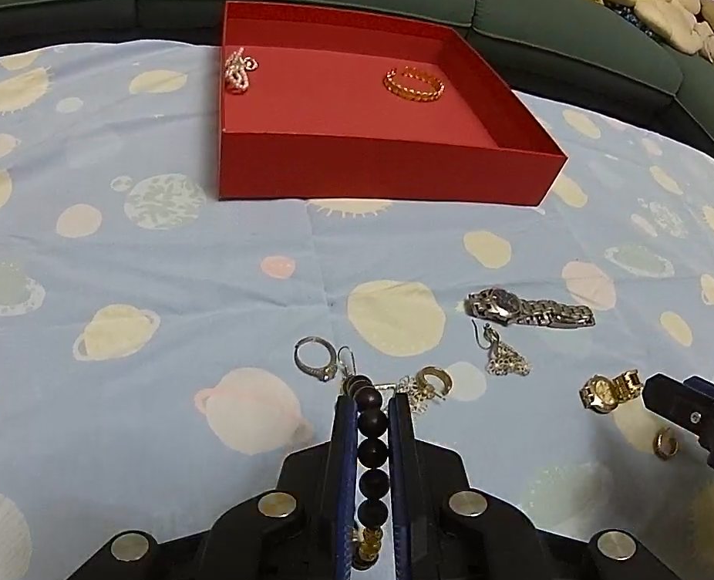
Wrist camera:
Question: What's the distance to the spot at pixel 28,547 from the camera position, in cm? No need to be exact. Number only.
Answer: 14

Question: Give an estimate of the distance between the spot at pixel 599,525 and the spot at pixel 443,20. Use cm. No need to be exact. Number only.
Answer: 98

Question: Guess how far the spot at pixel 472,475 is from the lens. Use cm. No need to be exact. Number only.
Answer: 21

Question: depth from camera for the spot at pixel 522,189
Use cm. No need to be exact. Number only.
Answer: 33

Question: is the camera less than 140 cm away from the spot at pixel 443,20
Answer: Yes

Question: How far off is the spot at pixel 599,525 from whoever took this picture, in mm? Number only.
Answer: 197

